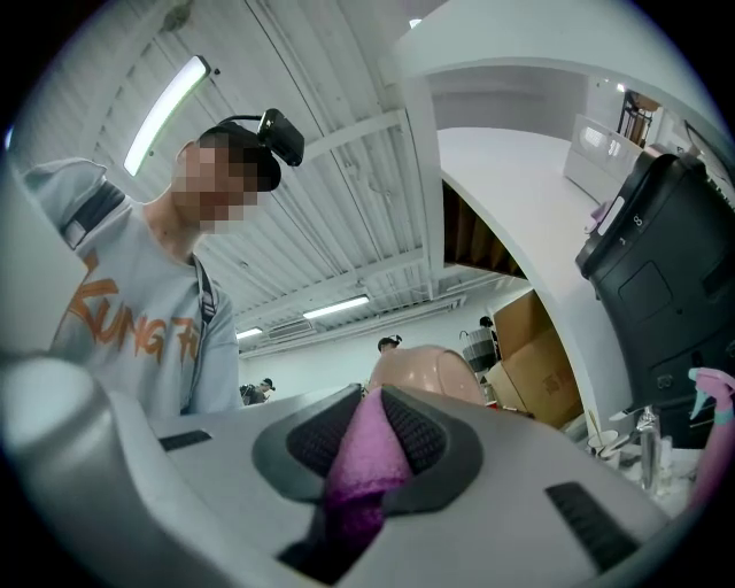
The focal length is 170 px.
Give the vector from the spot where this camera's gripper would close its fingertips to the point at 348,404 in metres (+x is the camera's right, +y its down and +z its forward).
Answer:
(-0.006, 0.011, -0.013)

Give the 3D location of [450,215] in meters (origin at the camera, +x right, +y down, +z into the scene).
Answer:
(1.000, -1.023, 1.896)

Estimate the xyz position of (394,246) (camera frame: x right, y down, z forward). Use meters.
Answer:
(0.366, -0.760, 2.451)

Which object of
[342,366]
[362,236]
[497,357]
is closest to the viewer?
[497,357]

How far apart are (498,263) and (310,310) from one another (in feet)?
10.137

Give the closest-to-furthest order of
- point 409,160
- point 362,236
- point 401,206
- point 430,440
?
point 430,440, point 409,160, point 401,206, point 362,236

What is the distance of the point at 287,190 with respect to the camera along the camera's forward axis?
1.553 m

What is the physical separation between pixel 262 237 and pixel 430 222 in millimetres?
2109

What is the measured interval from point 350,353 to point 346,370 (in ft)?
1.275

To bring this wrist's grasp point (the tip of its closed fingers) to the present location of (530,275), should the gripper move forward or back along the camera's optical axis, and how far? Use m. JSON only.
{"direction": "forward", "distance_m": 0.575}

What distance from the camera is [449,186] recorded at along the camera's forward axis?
1573 millimetres

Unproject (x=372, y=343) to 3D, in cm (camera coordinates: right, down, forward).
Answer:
(6.9, 99.2, 367.5)

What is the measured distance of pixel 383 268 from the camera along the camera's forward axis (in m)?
2.575

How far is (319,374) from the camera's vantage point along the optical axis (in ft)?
12.068

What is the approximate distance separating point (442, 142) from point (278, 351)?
217.78 inches

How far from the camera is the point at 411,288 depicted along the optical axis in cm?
329.1

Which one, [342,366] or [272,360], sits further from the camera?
[272,360]

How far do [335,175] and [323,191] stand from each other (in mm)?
224

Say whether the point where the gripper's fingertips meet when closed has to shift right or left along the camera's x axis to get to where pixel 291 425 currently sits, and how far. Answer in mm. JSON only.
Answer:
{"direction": "left", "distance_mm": 24}

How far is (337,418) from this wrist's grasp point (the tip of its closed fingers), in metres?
0.030

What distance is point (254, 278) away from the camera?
2.592 metres

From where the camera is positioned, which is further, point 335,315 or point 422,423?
point 335,315

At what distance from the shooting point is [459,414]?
0.063 m

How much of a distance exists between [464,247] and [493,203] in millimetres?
1495

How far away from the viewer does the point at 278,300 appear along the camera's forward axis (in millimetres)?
3109

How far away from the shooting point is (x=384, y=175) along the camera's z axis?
5.175 feet

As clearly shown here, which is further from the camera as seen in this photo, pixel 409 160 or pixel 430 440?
pixel 409 160
